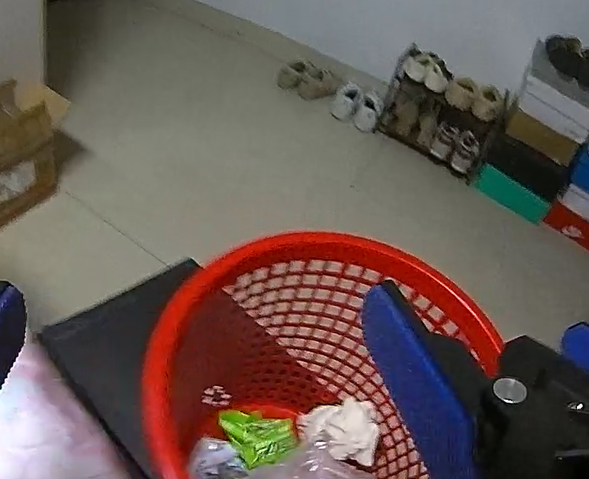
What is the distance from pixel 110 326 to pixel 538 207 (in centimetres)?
154.0

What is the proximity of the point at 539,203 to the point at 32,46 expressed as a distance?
1.61m

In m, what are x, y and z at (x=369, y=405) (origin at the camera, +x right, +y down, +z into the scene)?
(0.057, 0.120, 0.342)

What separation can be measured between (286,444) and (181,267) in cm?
20.9

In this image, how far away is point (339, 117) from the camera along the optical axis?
171.7cm

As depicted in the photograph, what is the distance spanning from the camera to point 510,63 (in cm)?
158.2

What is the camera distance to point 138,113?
144.3cm

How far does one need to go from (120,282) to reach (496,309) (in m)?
0.97

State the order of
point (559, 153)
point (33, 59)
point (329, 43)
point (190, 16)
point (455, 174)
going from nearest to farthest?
point (33, 59), point (559, 153), point (455, 174), point (329, 43), point (190, 16)

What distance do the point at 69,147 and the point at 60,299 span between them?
51.7 centimetres

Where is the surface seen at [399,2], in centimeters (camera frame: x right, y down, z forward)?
(41.9, -84.0, 163.6)

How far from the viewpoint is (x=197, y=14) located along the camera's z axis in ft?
6.59

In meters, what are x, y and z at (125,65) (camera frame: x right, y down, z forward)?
(-0.600, -0.623, 1.619)

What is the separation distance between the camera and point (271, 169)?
4.656 feet

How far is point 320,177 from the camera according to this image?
1.45 metres

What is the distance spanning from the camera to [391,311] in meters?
0.10

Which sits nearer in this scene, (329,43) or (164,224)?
(164,224)

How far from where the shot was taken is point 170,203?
1217mm

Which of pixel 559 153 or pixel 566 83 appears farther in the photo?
pixel 559 153

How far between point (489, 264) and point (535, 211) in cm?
35.7

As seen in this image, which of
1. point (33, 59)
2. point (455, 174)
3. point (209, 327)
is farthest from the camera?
point (455, 174)

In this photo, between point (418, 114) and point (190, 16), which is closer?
point (418, 114)

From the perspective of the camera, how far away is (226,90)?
65.64 inches
